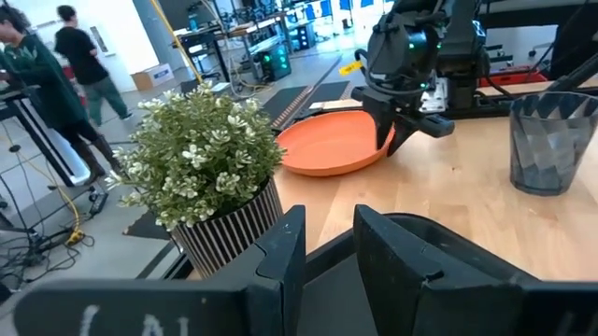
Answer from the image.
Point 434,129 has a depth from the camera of 456 mm.
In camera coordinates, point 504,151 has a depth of 491 mm.
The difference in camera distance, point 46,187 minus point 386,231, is 2684 mm.
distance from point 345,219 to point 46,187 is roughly 3360 mm
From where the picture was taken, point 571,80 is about 521 mm away.
